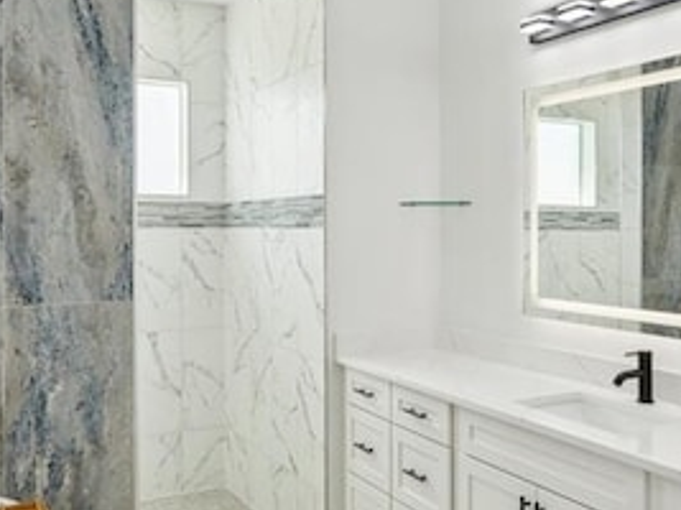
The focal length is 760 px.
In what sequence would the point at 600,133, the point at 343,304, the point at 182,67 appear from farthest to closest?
the point at 182,67
the point at 343,304
the point at 600,133

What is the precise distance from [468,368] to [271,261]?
122cm

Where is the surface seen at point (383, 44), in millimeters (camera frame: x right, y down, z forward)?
(202, -979, 3495)

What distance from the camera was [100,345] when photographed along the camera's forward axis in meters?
2.94

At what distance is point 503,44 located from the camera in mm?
3231

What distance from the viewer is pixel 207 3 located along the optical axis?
14.6ft

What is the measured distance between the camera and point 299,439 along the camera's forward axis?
3639mm

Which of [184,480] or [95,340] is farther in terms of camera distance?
[184,480]

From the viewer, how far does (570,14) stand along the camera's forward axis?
9.22ft

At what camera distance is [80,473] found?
291cm

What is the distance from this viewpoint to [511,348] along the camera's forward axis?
3.16 meters

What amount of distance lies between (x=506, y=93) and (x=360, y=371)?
4.36 feet

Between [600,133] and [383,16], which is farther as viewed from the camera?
[383,16]

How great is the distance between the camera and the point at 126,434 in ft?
9.81

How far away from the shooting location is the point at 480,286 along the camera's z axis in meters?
3.38

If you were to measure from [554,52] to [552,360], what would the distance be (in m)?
1.20

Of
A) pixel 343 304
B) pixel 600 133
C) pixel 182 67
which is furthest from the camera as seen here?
pixel 182 67

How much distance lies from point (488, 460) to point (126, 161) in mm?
1735

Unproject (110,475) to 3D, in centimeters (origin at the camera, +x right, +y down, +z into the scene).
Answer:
(-88, 84, 296)

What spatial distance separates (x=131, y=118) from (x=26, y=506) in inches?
56.8

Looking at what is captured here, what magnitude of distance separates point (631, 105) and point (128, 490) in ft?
7.71

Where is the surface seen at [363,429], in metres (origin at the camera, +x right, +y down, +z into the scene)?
(0.10, 0.73, 3.26)
